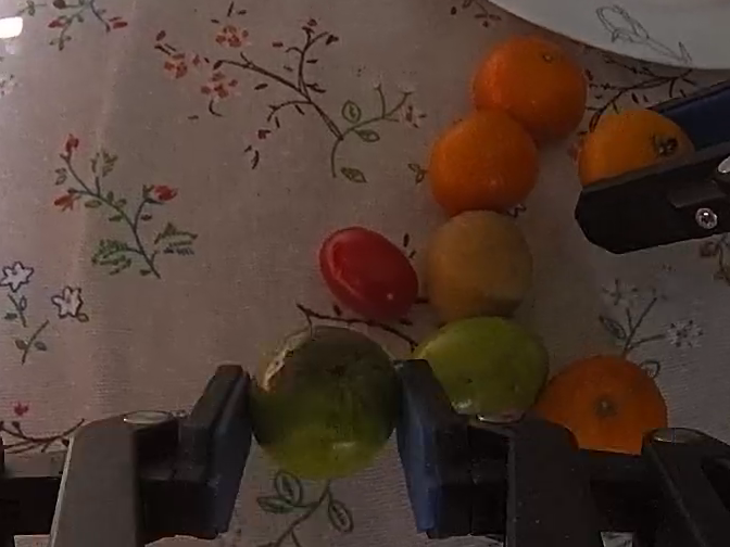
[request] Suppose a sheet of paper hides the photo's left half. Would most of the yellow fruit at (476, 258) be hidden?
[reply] no
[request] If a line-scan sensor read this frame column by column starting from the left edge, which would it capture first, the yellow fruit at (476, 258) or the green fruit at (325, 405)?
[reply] the green fruit
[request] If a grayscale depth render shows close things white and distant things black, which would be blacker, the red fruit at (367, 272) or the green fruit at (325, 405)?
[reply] the red fruit
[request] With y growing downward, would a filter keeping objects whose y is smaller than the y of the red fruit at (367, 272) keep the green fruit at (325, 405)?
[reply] no
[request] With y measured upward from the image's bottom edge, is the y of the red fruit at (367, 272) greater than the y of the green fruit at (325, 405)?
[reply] yes
